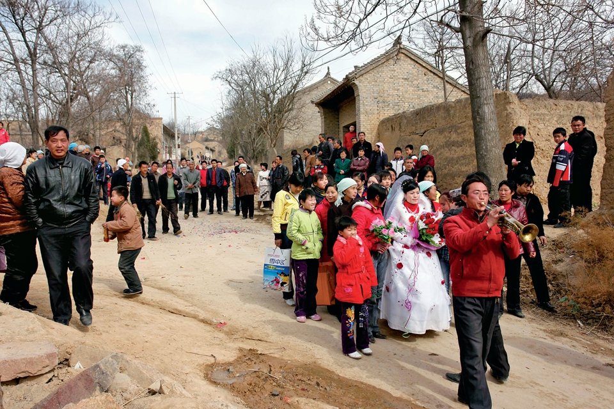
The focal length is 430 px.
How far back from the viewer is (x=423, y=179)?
21.8 feet

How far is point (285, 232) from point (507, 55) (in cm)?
2151

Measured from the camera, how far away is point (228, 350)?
455 cm

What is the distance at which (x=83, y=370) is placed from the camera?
297cm

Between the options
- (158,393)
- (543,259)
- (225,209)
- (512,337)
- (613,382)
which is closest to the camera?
(158,393)

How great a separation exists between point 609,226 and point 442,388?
15.1 feet

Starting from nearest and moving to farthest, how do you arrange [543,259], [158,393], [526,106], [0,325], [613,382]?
[158,393] → [0,325] → [613,382] → [543,259] → [526,106]

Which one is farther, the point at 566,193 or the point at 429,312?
the point at 566,193

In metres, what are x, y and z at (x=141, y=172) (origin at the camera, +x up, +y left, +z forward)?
(0.79, 4.06, 10.54)

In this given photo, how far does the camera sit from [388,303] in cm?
538

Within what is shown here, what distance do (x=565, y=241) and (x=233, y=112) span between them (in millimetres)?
29813

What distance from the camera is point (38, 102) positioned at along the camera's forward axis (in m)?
16.0

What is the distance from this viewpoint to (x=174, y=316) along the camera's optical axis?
18.1ft

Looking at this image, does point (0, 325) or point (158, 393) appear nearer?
point (158, 393)

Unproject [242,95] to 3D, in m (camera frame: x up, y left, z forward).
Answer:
(6.89, 4.06, 27.22)

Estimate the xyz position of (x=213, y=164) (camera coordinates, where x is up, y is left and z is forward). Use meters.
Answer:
(1.42, 3.31, 15.32)

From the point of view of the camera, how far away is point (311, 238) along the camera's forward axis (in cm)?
565

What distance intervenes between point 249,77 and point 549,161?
18.0 metres

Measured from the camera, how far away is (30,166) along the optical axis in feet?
14.1

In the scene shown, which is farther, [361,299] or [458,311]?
[361,299]

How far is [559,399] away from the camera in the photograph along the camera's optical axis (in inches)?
154

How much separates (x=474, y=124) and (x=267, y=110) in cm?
1708

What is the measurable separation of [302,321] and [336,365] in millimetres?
1285
